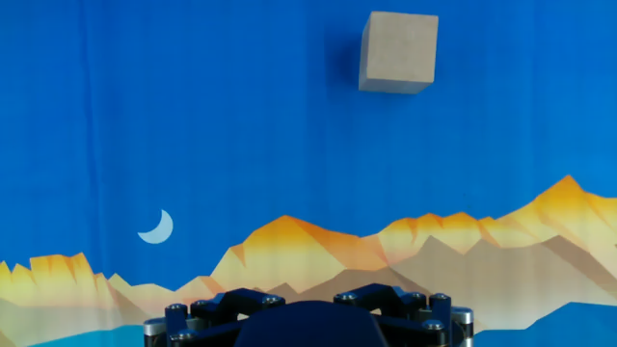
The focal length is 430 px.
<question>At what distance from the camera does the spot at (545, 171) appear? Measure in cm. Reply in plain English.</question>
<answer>The spot at (545, 171) sits about 44.9 centimetres away.</answer>
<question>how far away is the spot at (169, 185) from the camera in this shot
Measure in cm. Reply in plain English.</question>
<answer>About 44.6 centimetres.</answer>
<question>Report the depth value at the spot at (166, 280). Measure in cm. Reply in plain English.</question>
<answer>I'd say 44.8 centimetres.</answer>
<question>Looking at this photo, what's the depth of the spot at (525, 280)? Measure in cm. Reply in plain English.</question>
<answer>Depth: 45.2 centimetres.</answer>
